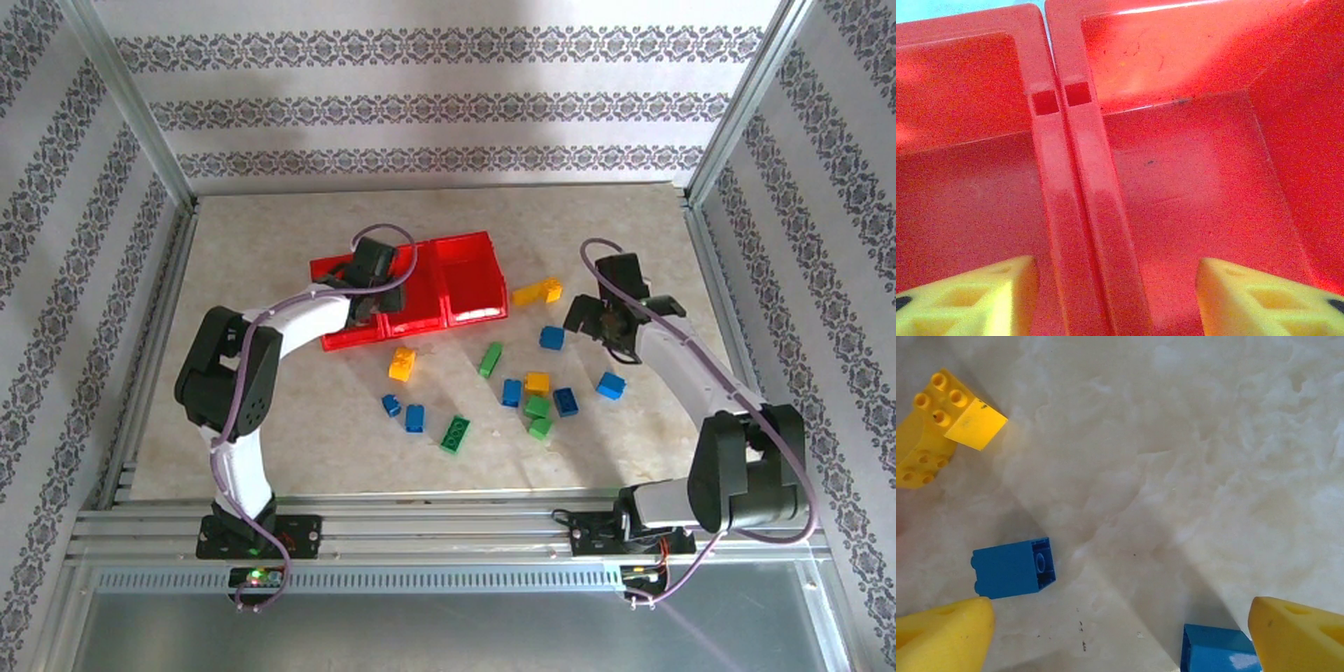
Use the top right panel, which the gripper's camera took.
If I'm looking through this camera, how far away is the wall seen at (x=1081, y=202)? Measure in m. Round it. about 0.07 m
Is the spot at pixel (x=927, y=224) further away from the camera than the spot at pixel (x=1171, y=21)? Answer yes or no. yes
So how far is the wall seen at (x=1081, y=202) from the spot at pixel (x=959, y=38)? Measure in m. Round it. about 0.06 m
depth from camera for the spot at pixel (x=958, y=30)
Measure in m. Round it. about 0.08 m
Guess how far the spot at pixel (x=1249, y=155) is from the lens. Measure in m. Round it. about 0.16 m
